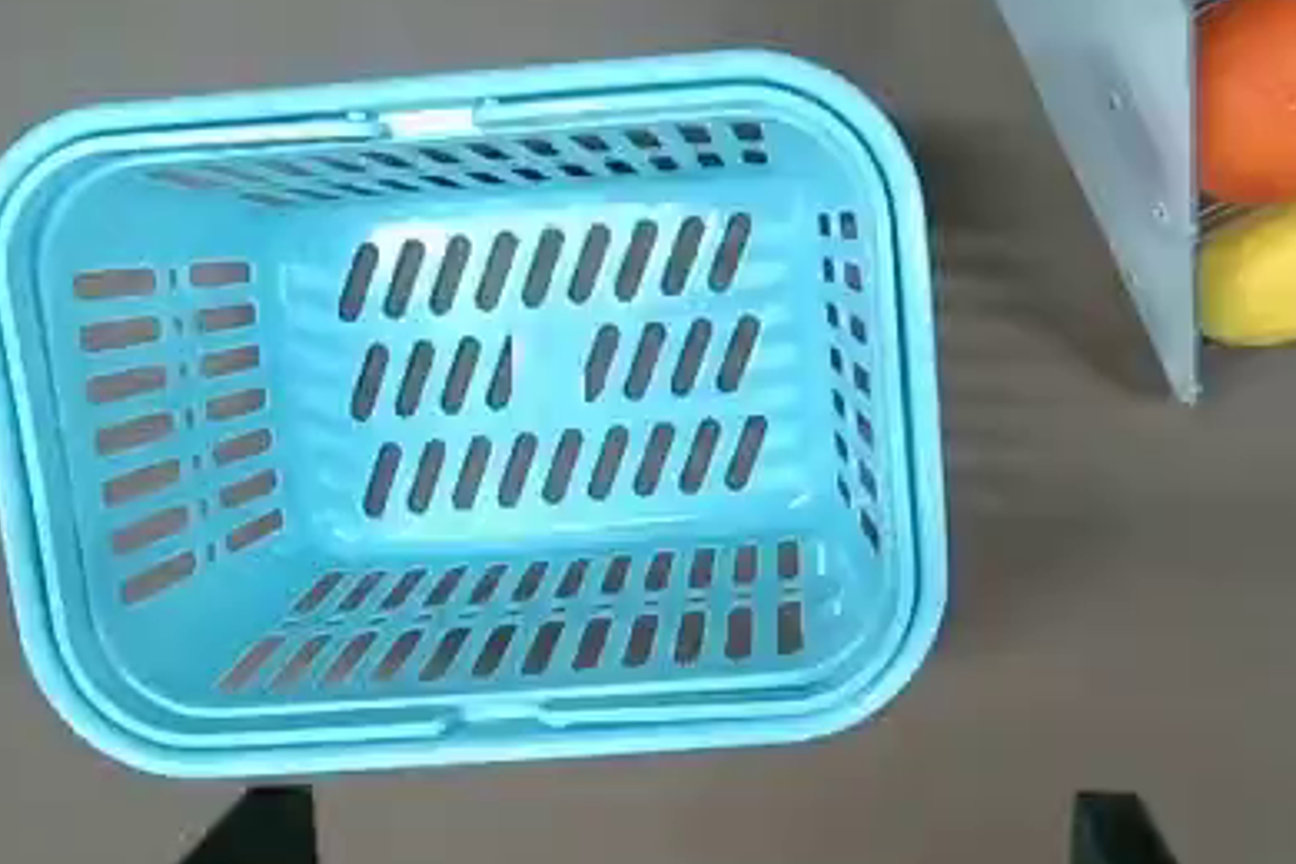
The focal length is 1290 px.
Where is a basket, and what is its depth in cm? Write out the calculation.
Position in the image: (446, 726)
Opposite edges: (430, 76), (484, 762)
Span in pixels = √((484 − 430)² + (762 − 76)²) = 688 px
Real span ≈ 23.2 cm
Distance = focal length × real span ÷ span in pixels = 1290 × 23.2 ÷ 688 = 43.5 cm
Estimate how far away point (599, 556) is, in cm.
59.4
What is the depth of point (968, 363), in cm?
60.5
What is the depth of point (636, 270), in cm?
60.1
